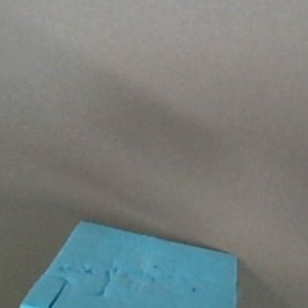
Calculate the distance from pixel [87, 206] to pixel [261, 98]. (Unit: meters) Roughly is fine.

Pixel [87, 206] and pixel [261, 98] sit about 0.07 m from each other.

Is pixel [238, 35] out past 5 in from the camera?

yes

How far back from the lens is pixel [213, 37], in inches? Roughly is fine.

Seen from the camera, pixel [213, 37] lies at a depth of 8 in.

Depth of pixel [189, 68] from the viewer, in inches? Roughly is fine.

The distance between the lens and pixel [189, 68] is 8 in.

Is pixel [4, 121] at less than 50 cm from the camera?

yes

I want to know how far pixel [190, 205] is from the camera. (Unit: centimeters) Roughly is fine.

In this image, the depth of pixel [190, 205] is roughly 22 cm.

